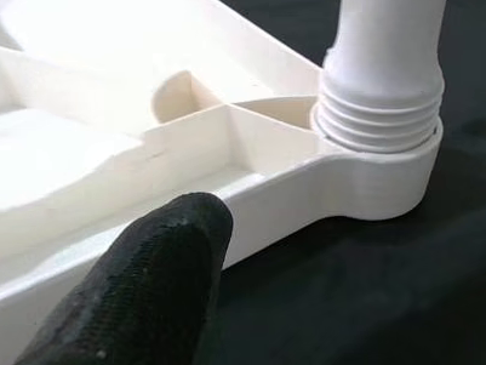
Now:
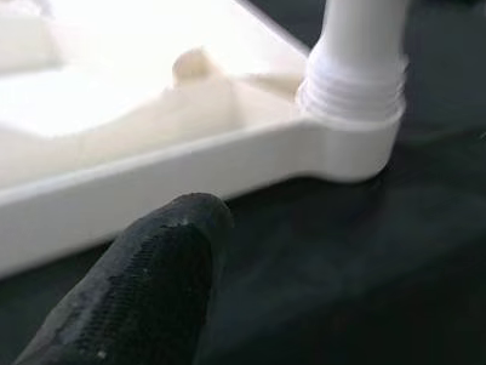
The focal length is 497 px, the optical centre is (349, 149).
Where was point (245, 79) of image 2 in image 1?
[244, 106]
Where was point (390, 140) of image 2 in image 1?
[429, 166]
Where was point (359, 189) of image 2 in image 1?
[397, 227]
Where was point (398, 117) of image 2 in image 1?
[437, 139]
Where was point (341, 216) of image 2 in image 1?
[381, 267]
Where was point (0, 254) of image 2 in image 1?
out of view
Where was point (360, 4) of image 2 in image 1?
[383, 1]
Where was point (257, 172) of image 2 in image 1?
[272, 226]
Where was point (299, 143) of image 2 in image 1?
[321, 183]
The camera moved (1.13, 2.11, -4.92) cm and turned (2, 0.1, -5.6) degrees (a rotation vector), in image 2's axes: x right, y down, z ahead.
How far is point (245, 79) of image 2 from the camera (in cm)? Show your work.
Match in image 1: (244, 106)
Lens distortion: small
Without the rotation = (244, 106) rotated by (-2, -0.1, 5.6) degrees = (247, 113)
Parallax in y = 113 − 79 = 34 px
Pixels from centre = 113 − 149 = -36 px
Depth = (focal length × move down − pixels from centre × move ahead) / parallax = (497 × 2.11 − (-36) × (-4.92)) / 34 = (1048.67 − 177.12) / 34 = 871.55 / 34 = 25.6 cm
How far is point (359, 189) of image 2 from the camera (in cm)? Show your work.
Match in image 1: (397, 227)
Lens distortion: small
Without the rotation = (397, 227) rotated by (-2, -0.1, 5.6) degrees = (388, 249)
Parallax in y = 249 − 189 = 60 px
Pixels from centre = 249 − 149 = 100 px
Depth = (focal length × move down − pixels from centre × move ahead) / parallax = (497 × 2.11 − 100 × (-4.92)) / 60 = (1048.67 − (-492)) / 60 = 1540.67 / 60 = 25.7 cm
